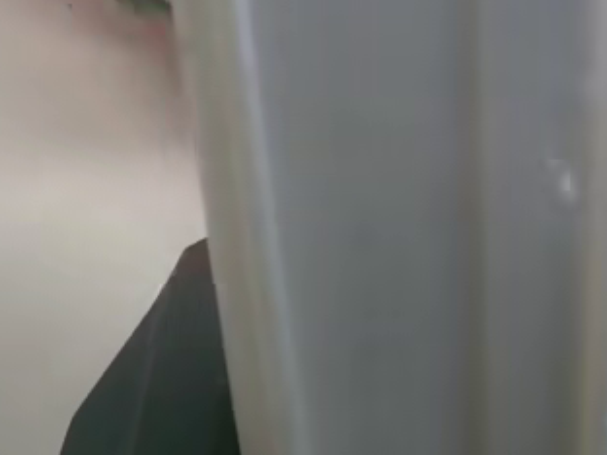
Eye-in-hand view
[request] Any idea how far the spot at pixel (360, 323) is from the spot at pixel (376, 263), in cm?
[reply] 0.5
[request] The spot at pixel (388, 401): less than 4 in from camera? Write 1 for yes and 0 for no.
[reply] 1
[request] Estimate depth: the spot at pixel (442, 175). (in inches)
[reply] 2.2
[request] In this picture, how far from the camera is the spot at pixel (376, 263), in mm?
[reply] 57
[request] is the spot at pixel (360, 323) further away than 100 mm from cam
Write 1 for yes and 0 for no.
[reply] 0
